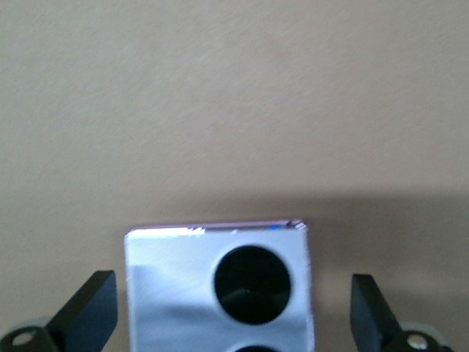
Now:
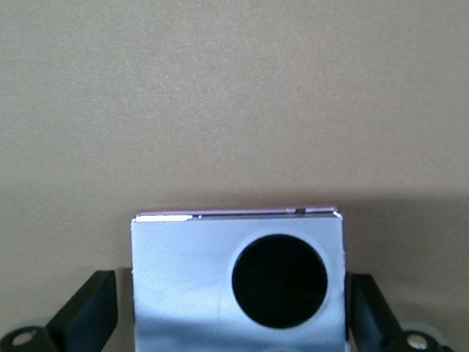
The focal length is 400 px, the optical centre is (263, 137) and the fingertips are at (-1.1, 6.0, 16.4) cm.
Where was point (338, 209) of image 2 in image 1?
[306, 220]
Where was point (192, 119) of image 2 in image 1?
[186, 127]
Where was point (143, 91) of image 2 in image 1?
[139, 100]
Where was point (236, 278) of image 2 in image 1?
[217, 282]
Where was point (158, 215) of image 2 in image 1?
[149, 229]
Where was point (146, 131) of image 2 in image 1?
[142, 139]
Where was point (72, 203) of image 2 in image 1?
[71, 207]
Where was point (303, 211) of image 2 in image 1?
[273, 224]
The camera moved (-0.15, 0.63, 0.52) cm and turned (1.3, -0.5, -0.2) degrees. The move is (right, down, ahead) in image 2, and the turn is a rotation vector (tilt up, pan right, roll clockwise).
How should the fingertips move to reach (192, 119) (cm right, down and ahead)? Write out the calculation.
In image 1: (186, 127)
Lens distortion: small
Corrected for the turn = (186, 127) rotated by (-1.3, 0.5, 0.2) degrees = (190, 136)
Disparity in y = 136 - 119 = 17 px
Pixels from centre = 136 - 137 = -1 px
Depth = (focal length * move down - pixels from centre * move ahead) / disparity = (400 * 0.63 - (-1) * 0.52) / 17 = (252 - (-0.52)) / 17 = 252.52 / 17 = 14.9 cm
Right of the camera = (x - centre x) * depth / focal length = (192 - 263) * 14.9 / 400 = -2.6 cm
Down from the camera = (y - centre y) * depth / focal length = (119 - 137) * 14.9 / 400 = -0.7 cm
From the fingertips = (right, down, depth) - fingertips = (-2.6, -0.7, 14.9) - (-1.1, 6.0, 16.4) = (-1.5, -6.7, -1.5) cm
Between the fingers? no
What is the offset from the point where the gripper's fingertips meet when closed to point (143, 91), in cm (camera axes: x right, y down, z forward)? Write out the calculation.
In image 1: (139, 100)
Lens distortion: small
Corrected for the turn = (139, 100) rotated by (-1.3, 0.5, 0.2) degrees = (143, 109)
Disparity in y = 109 - 91 = 18 px
Pixels from centre = 109 - 137 = -28 px
Depth = (focal length * move down - pixels from centre * move ahead) / disparity = (400 * 0.63 - (-28) * 0.52) / 18 = (252 - (-14.56)) / 18 = 266.56 / 18 = 14.8 cm
Right of the camera = (x - centre x) * depth / focal length = (143 - 263) * 14.8 / 400 = -4.4 cm
Down from the camera = (y - centre y) * depth / focal length = (91 - 137) * 14.8 / 400 = -1.7 cm
From the fingertips = (right, down, depth) - fingertips = (-4.4, -1.7, 14.8) - (-1.1, 6.0, 16.4) = (-3.3, -7.7, -1.6) cm
Between the fingers? no
